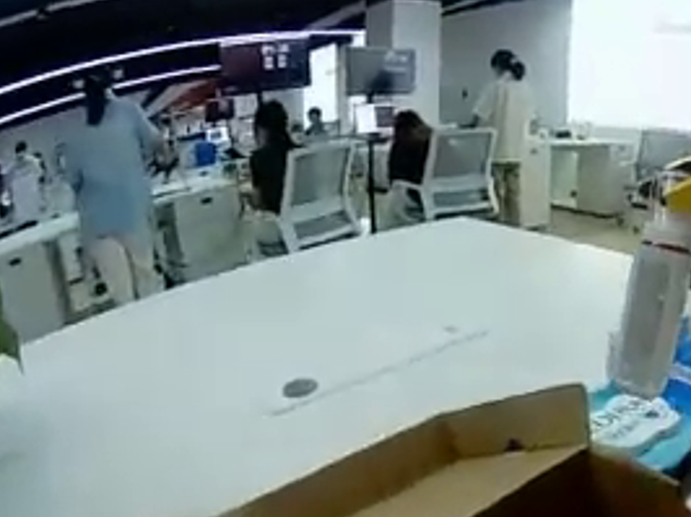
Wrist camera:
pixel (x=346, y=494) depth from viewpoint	37 cm.
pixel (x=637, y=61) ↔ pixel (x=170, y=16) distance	491 cm.
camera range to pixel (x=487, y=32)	591 cm.
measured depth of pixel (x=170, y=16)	558 cm.
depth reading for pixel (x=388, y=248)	114 cm.
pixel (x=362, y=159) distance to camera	393 cm.
